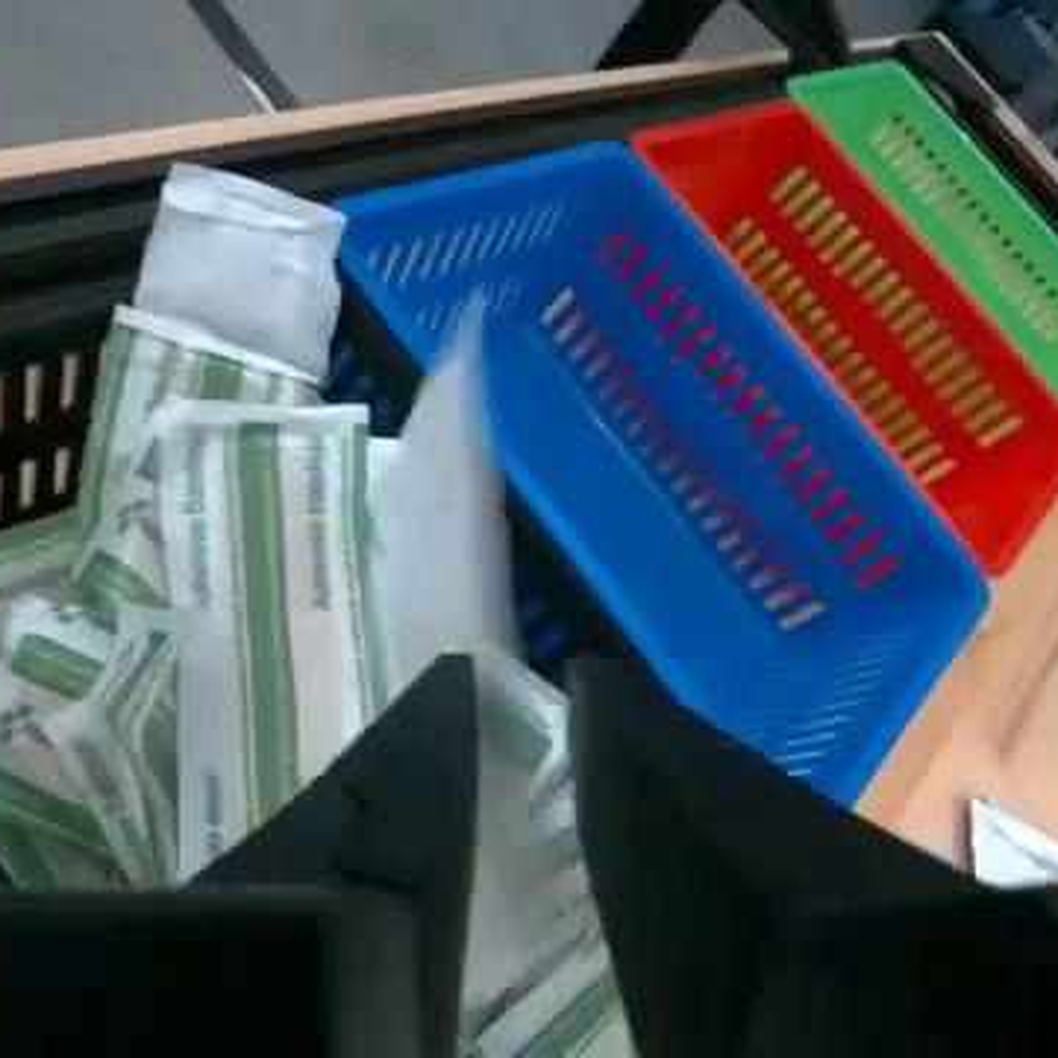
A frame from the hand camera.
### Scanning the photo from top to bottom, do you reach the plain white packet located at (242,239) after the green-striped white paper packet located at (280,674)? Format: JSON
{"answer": "no"}

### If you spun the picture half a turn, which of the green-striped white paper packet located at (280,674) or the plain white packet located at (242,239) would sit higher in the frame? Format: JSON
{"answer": "the green-striped white paper packet"}

